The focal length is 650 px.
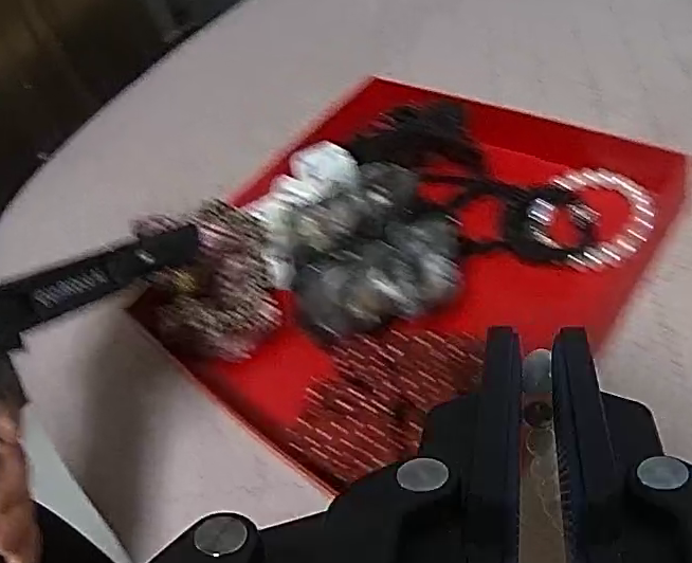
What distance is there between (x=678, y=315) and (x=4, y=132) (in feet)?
3.385

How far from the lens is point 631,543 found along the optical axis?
6.7 centimetres

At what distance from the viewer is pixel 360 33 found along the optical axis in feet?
1.886

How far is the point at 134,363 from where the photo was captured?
40.1 centimetres

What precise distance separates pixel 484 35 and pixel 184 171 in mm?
273

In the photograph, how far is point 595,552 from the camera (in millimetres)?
66

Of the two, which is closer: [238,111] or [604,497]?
[604,497]

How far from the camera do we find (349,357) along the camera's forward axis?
0.295 metres

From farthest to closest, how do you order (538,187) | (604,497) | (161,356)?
(161,356)
(538,187)
(604,497)

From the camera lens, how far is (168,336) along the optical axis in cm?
36.5

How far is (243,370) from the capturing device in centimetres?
35.5

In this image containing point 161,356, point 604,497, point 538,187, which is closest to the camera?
point 604,497

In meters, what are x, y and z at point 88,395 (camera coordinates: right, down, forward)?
(-0.174, 0.079, 0.405)

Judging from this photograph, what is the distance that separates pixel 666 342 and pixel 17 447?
287 millimetres

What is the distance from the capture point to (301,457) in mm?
302

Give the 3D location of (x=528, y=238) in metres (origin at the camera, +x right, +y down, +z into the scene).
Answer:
(0.095, -0.022, 0.330)

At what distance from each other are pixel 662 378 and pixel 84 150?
0.601 metres

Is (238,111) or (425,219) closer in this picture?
(425,219)

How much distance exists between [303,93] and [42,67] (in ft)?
2.138

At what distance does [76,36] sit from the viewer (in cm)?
96.2

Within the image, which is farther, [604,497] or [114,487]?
[114,487]

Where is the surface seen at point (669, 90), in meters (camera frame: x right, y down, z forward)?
(0.212, -0.125, 0.377)

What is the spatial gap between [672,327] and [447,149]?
17.0 centimetres
